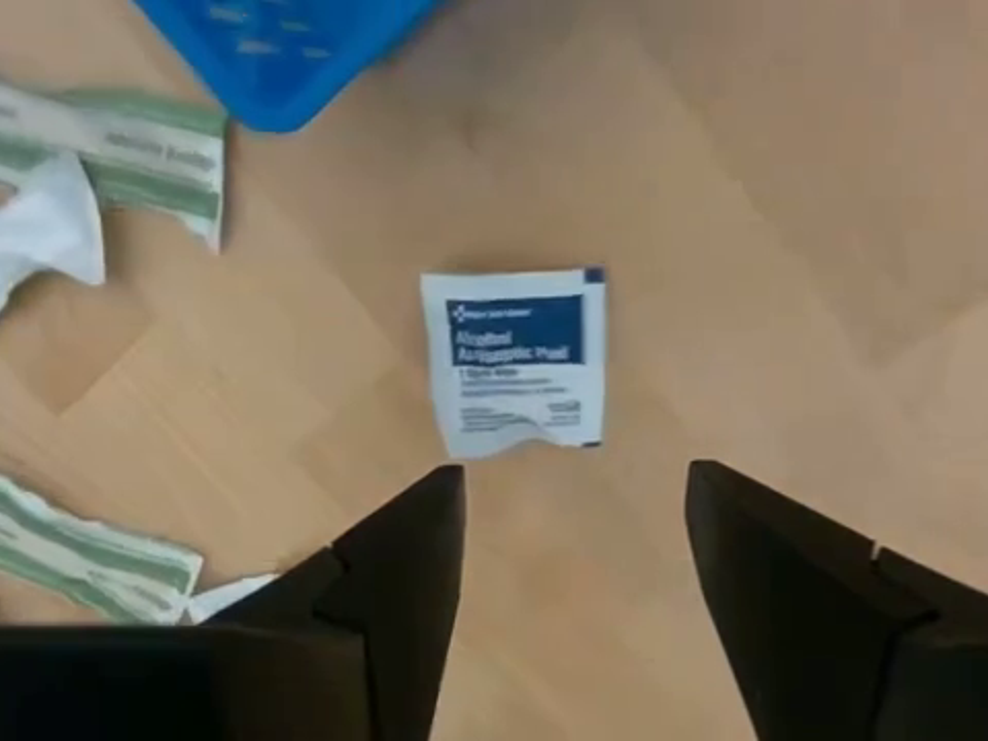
Q: The blue label at (x=511, y=359) — real length? (in cm)
A: 3.4 cm
Q: How wide is the blue label at (x=511, y=359) where the fingers would close on it? (in cm)
A: 1.7 cm
Q: How far away does the blue label at (x=511, y=359) sit from the point where this was shot? (in cm)
A: 17.7 cm
